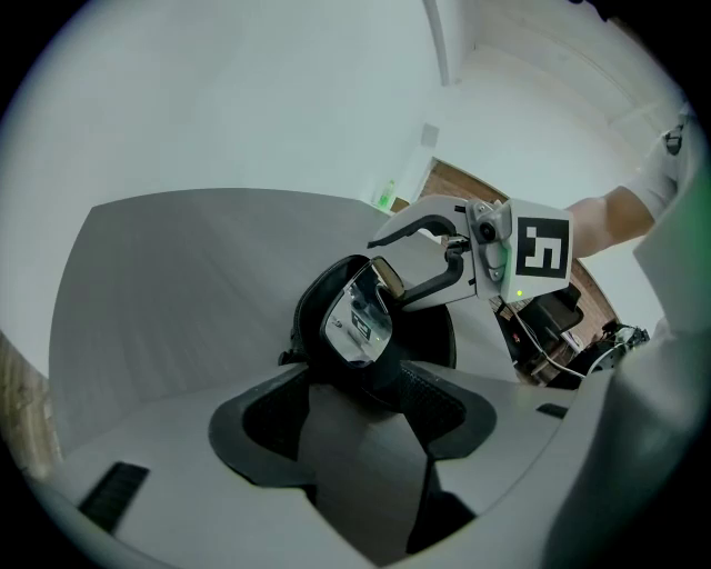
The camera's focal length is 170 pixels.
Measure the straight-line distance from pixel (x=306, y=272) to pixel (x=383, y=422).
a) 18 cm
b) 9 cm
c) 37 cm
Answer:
a)
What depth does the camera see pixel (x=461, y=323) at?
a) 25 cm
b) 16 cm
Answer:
a)
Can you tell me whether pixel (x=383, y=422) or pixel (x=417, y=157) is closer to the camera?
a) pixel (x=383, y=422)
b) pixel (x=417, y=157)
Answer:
a)
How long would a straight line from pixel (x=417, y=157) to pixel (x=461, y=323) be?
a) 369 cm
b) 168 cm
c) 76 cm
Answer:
b)
